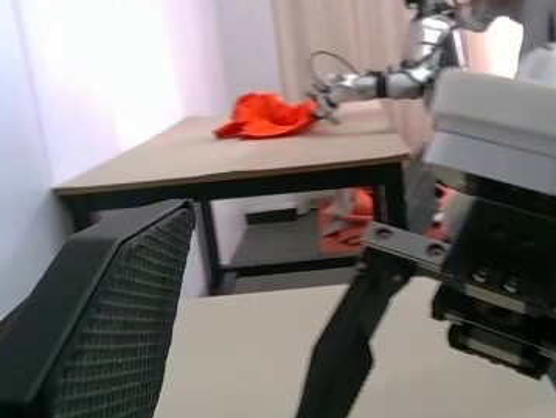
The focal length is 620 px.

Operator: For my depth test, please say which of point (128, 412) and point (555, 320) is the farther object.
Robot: point (555, 320)
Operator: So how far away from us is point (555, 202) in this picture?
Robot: roughly 14.8 cm
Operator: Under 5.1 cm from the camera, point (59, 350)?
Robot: no
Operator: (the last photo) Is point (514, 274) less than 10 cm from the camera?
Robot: no
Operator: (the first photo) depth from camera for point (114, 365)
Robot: roughly 7.4 cm
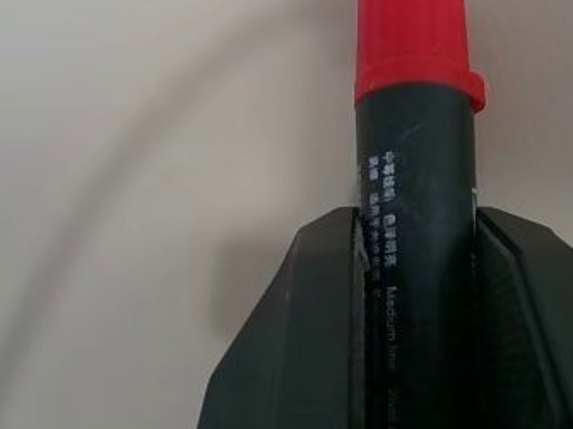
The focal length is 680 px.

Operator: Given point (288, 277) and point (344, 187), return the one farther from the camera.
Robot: point (344, 187)
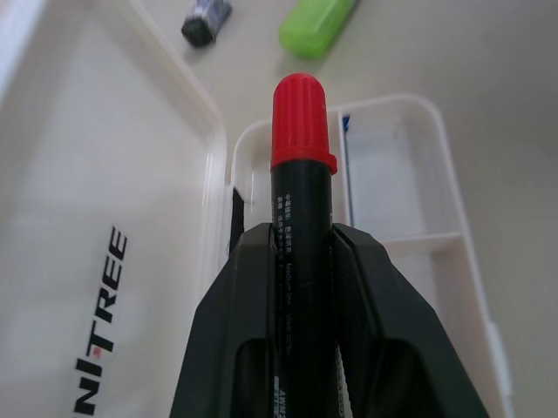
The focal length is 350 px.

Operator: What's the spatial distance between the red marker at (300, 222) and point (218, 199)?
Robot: roughly 8.0 cm
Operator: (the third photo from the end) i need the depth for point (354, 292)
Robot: roughly 20.5 cm
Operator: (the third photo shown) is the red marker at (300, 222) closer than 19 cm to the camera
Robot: yes
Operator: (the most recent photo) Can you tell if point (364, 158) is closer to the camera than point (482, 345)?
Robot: no
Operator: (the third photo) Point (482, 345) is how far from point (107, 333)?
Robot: roughly 11.6 cm
